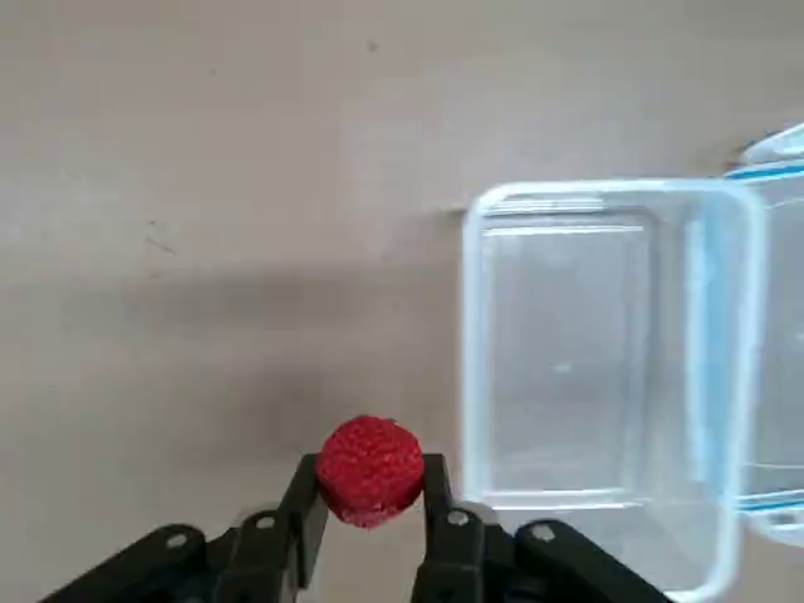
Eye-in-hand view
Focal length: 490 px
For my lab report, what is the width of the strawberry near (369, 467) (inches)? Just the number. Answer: 1.2
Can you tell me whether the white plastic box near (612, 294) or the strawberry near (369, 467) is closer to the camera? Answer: strawberry
